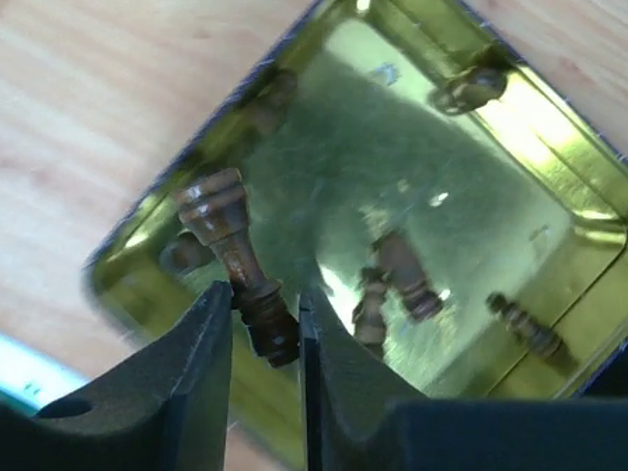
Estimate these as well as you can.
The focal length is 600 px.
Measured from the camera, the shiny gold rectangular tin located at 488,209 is 27.5 centimetres away.
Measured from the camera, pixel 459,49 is 24.4 centimetres away.
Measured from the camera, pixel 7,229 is 26.7 centimetres away.
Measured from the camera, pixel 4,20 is 25.7 centimetres away.
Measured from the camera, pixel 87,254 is 27.0 centimetres away.
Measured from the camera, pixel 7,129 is 26.2 centimetres away.
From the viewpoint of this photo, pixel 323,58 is 26.4 centimetres away.
